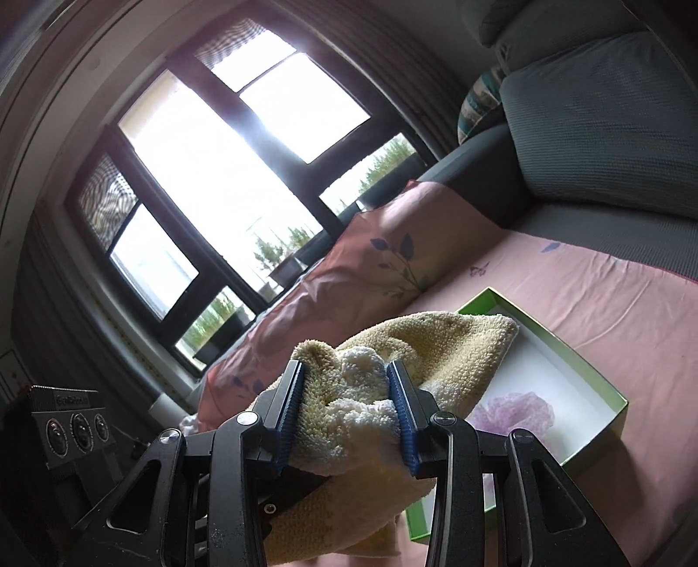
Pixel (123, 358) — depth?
44.1 in
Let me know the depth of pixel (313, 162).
47.5 in
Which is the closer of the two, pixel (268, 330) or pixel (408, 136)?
Pixel (268, 330)
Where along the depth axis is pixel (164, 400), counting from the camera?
43.5 in
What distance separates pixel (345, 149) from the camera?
47.5 in
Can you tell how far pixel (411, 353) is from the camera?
5.9 in
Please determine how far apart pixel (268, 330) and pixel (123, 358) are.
45.0 in
